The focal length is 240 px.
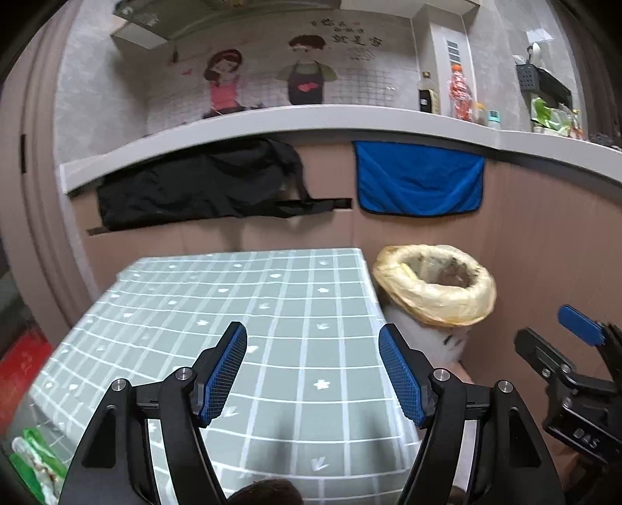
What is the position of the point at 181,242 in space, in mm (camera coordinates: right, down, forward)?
(-355, -53, 583)

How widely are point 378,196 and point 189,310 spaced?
0.456m

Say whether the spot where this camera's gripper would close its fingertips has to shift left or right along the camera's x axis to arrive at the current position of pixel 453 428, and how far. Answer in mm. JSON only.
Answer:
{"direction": "right", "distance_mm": 41}

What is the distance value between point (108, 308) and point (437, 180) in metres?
0.815

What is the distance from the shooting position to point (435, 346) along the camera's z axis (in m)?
0.418

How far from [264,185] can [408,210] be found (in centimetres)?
33.8

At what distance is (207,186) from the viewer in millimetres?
494

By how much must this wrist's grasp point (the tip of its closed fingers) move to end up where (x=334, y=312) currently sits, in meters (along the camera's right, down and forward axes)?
(0.037, 0.044, 0.237)

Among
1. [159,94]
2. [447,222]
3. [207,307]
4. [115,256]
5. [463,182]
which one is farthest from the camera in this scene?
[159,94]

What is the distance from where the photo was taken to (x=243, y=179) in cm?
50.7

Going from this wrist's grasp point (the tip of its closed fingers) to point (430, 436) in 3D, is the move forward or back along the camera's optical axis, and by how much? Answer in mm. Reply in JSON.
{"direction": "back", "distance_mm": 84}

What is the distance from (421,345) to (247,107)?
44.27 inches

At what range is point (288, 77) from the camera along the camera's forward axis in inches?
32.82

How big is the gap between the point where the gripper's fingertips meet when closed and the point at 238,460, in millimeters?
172

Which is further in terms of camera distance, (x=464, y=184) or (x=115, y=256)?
(x=115, y=256)

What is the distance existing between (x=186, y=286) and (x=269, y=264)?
19.0 cm

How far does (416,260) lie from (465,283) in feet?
0.455

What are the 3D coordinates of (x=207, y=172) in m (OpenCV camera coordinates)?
(-0.239, -0.205, 0.482)

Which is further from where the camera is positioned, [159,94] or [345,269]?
[159,94]

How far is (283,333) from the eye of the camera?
32.9 centimetres

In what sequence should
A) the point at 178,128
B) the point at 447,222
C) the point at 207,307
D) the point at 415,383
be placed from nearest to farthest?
the point at 415,383 < the point at 207,307 < the point at 178,128 < the point at 447,222

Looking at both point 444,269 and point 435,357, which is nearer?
point 435,357

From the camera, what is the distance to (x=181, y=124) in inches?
36.02

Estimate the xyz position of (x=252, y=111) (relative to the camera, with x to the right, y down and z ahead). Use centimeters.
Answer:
(-12.4, -31.8, 42.1)

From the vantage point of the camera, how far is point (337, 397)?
0.761 feet

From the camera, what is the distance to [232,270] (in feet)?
1.667

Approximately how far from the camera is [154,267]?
53.6cm
